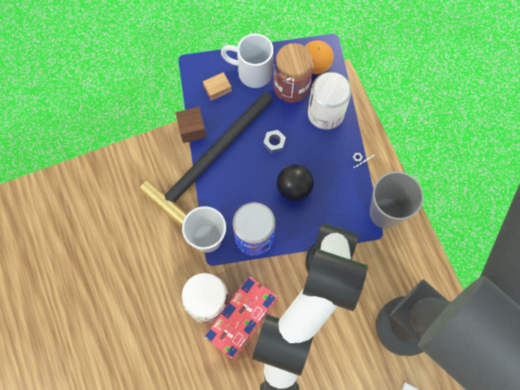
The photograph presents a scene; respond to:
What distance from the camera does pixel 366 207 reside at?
122.8 centimetres

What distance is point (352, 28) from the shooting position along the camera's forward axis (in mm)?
2077

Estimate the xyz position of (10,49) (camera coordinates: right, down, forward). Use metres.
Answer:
(-0.805, -0.469, 2.049)

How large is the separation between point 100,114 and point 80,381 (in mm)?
1046

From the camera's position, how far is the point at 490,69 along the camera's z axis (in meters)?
2.03

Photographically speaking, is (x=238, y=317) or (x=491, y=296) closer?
(x=491, y=296)

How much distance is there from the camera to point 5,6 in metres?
2.10

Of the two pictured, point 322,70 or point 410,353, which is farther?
point 322,70

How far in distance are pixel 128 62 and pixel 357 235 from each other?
1.26 m

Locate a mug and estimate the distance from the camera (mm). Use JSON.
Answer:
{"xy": [253, 54], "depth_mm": 1307}

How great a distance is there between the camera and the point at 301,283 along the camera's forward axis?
1186mm

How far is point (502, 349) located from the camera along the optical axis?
0.47 m

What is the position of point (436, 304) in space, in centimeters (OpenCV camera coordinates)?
(21.1, 13.0, 75.7)

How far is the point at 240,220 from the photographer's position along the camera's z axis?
43.54 inches

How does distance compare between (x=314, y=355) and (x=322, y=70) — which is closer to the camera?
(x=314, y=355)

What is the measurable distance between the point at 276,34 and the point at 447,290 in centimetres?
116.8

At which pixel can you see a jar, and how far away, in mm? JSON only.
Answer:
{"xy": [292, 72], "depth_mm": 1186}

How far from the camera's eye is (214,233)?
120.8cm

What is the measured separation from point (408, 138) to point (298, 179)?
89.3 cm
